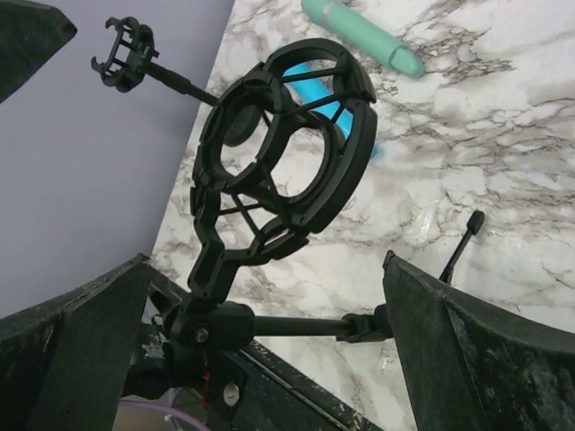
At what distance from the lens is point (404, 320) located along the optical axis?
0.13 meters

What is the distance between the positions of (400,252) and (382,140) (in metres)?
0.14

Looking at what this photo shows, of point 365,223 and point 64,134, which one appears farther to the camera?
point 64,134

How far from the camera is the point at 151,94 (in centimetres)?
74.0

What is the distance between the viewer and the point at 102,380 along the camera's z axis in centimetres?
11.0

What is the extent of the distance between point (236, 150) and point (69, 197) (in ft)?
1.01

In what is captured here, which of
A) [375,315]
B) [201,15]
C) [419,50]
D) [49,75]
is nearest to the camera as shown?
[375,315]

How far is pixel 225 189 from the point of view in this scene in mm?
152

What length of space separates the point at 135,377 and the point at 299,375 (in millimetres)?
194

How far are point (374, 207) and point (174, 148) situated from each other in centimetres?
49.1

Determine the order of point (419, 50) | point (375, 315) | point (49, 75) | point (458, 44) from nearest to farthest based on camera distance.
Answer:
point (375, 315)
point (458, 44)
point (419, 50)
point (49, 75)

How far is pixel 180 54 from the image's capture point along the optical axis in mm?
762

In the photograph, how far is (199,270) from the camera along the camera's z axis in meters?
0.17

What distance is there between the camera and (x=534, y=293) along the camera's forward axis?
1.079ft

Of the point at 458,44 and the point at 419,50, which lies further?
the point at 419,50

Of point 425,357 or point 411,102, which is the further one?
point 411,102

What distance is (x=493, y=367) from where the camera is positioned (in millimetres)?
75

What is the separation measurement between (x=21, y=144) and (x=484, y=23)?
26.30 inches

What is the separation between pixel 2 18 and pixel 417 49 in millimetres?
413

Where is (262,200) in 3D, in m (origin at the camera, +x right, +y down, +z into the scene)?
(-0.010, -0.006, 0.156)

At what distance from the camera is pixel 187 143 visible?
761 mm

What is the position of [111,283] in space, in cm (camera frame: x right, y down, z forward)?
(-5.3, 2.0, 11.7)

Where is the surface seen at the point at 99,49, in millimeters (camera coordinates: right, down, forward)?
(-323, -285, 663)
